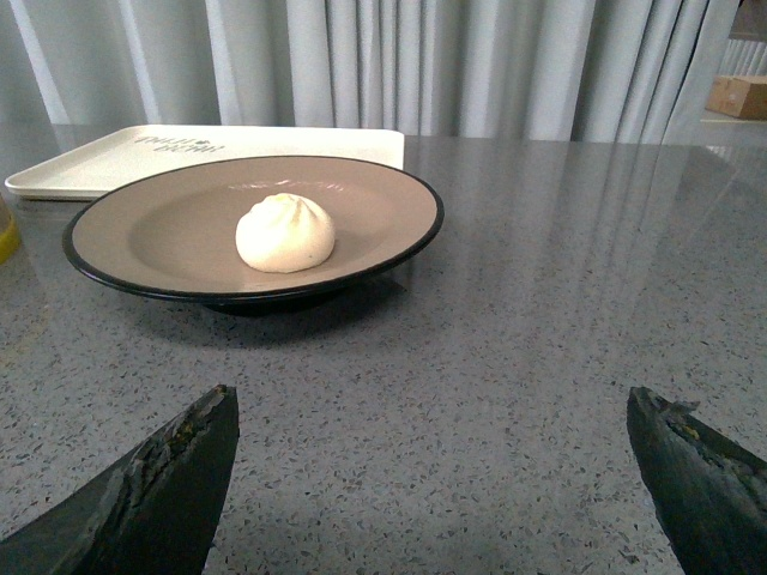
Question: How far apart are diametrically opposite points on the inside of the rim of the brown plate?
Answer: approximately 205 mm

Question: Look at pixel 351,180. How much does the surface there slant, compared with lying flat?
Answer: approximately 37°

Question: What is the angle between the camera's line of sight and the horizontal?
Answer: approximately 30°

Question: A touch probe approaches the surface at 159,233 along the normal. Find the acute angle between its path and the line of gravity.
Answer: approximately 43°

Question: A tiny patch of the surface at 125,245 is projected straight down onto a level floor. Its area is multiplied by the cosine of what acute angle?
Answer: approximately 35°

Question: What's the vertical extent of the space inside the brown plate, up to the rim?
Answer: approximately 36 mm

